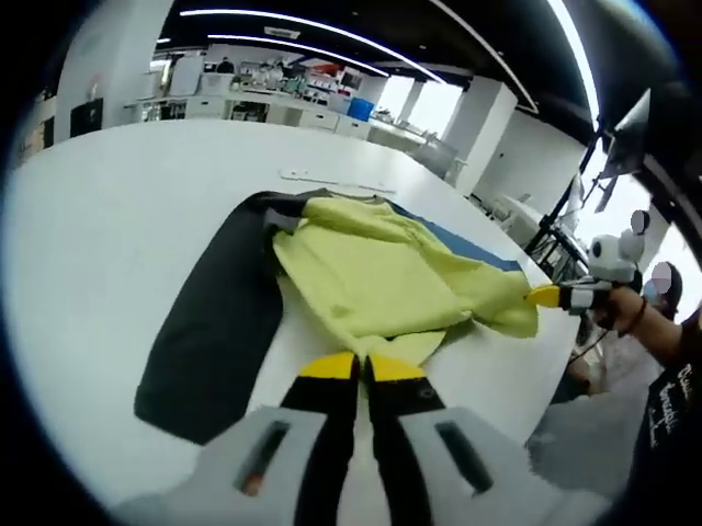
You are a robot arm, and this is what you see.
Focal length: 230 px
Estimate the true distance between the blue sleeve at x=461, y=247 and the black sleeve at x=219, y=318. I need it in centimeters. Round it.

roughly 44 cm

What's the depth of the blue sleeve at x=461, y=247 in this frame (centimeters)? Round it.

Looks like 45 cm.

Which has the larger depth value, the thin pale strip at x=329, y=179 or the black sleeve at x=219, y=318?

My answer is the thin pale strip.

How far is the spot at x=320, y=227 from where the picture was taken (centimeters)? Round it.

I'd estimate 31 cm.

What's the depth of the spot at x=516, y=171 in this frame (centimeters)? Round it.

It's about 373 cm away.

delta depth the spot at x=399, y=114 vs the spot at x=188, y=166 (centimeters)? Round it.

487 cm farther.

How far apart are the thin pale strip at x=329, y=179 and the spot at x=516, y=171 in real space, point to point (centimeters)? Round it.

Just about 490 cm.

